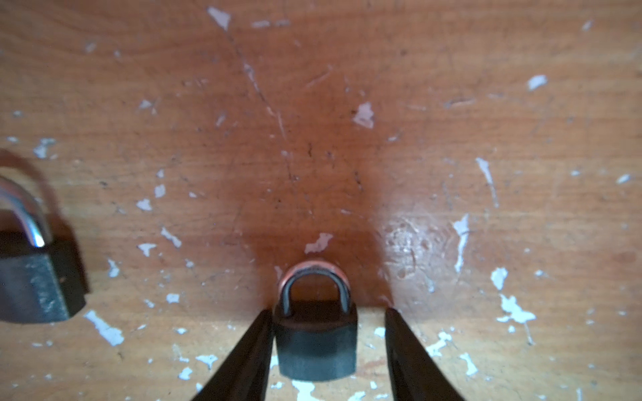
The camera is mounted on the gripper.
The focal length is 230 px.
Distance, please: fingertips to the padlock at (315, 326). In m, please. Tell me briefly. Straight-line range from the fingertips to the padlock at (315, 326): 0.014 meters.
